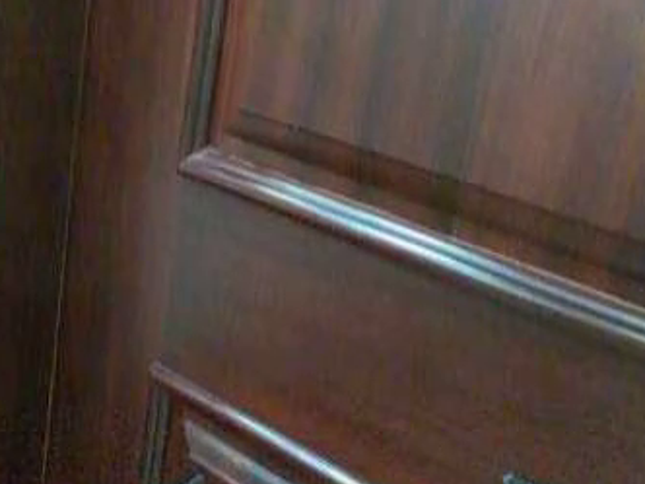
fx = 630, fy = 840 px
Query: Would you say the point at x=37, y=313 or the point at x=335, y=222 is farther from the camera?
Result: The point at x=37, y=313
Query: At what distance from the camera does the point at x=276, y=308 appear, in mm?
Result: About 463 mm
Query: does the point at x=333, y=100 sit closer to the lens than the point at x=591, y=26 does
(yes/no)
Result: No
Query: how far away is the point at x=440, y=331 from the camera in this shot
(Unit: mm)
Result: About 408 mm
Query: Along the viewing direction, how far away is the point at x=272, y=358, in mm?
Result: About 466 mm
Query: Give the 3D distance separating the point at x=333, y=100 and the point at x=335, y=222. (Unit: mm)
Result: About 63 mm
